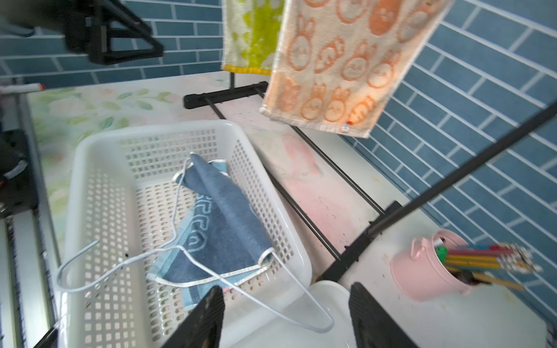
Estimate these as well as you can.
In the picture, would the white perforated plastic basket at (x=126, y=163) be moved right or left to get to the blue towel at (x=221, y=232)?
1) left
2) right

2

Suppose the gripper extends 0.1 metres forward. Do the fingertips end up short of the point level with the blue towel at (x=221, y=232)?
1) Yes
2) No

1

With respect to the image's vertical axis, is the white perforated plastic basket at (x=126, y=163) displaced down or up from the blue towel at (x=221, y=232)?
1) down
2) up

2

